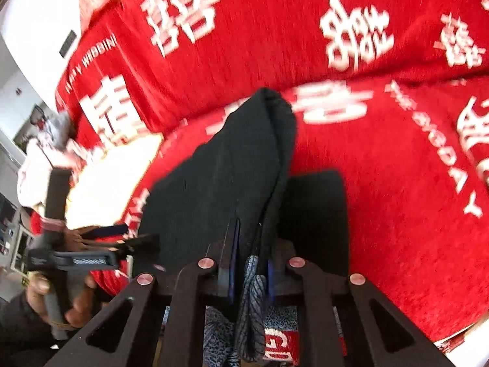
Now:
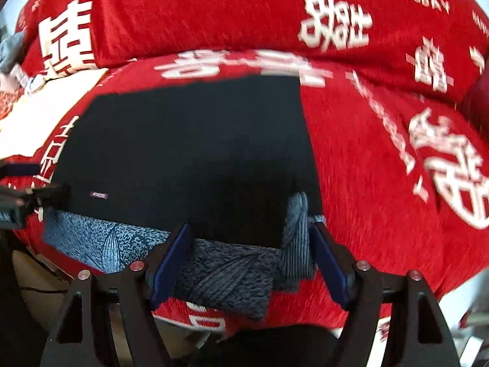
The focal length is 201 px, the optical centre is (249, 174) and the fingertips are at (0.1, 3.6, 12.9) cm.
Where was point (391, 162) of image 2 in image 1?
[440, 186]
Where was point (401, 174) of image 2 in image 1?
[451, 197]
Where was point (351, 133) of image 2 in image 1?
[398, 165]
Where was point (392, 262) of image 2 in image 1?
[441, 293]
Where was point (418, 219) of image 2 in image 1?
[471, 242]
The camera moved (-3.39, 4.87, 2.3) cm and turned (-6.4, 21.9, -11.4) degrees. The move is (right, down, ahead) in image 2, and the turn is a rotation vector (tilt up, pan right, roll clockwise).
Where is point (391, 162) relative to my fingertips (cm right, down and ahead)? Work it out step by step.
In image 1: (440, 186)
Lens distortion: too large to triangulate
Estimated depth ≈ 22.1 cm
Right of the camera ≈ 19.0 cm
Down from the camera ≈ -1.6 cm
Offset = (right, down, depth) - fingertips = (19.0, -1.6, 22.1) - (0.1, 3.6, 12.9) = (18.9, -5.2, 9.2) cm
Between the fingers? no
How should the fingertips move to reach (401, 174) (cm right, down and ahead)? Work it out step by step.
In image 1: (451, 197)
Lens distortion: too large to triangulate
Estimated depth ≈ 21.1 cm
Right of the camera ≈ 20.2 cm
Down from the camera ≈ 0.0 cm
Offset = (right, down, depth) - fingertips = (20.2, 0.0, 21.1) - (0.1, 3.6, 12.9) = (20.1, -3.6, 8.2) cm
Between the fingers? no
